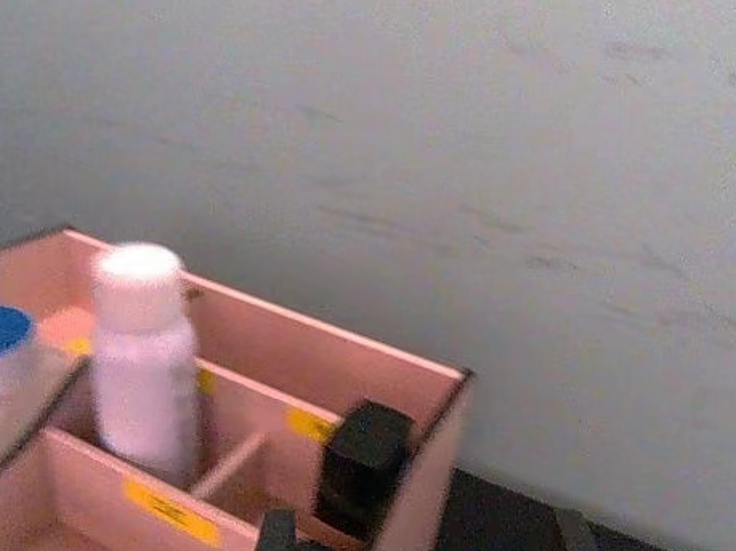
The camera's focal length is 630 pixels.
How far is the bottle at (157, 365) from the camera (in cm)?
25.6
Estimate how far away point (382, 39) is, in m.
0.356
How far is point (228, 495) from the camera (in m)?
0.294
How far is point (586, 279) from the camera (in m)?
0.371
